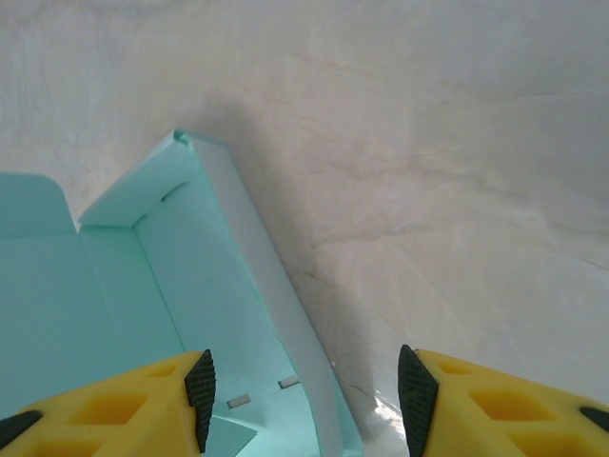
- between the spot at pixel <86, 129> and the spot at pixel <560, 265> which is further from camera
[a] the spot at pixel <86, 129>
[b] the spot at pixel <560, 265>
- a
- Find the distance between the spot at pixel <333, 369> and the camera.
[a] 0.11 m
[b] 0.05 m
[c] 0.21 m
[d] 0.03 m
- c
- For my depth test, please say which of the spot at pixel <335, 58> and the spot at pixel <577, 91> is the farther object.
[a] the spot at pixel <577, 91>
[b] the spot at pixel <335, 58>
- b
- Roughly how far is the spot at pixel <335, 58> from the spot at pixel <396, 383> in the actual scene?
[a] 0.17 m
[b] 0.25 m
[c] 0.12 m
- a
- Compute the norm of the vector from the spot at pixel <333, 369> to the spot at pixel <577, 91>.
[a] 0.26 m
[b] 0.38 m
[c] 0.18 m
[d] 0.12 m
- c
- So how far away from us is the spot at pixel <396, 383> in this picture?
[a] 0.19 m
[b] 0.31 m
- a
